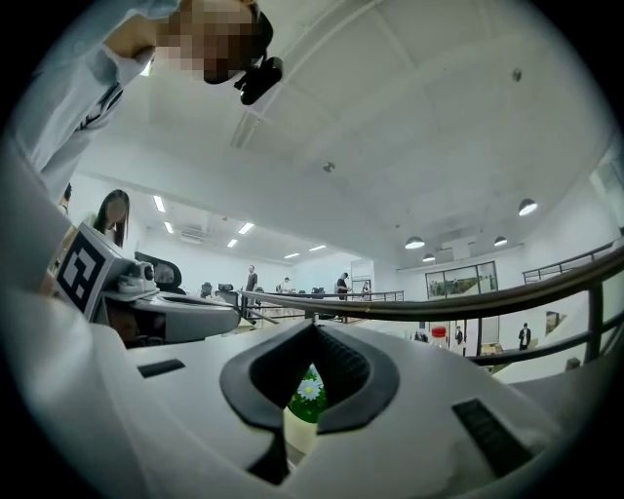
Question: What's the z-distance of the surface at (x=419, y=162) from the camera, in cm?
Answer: 251.2 centimetres

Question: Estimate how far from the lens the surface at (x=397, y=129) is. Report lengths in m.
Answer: 1.976 metres

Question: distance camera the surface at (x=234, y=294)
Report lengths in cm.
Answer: 276.9 centimetres

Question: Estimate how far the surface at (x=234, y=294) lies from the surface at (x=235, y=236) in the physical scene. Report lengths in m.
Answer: 3.399 metres

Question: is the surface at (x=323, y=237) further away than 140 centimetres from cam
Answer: Yes

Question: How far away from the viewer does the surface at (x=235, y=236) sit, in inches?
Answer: 216.5 inches

